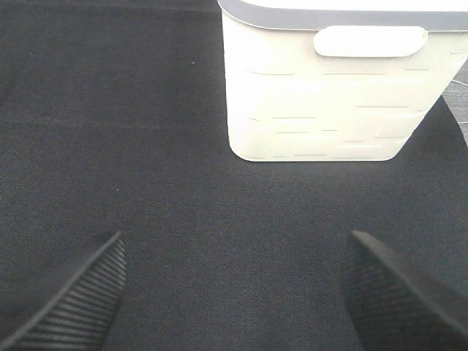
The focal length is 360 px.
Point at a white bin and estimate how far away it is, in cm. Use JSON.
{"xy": [333, 80], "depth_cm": 33.5}
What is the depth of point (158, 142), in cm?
47.1
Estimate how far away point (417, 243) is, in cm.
39.8
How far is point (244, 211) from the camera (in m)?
0.413
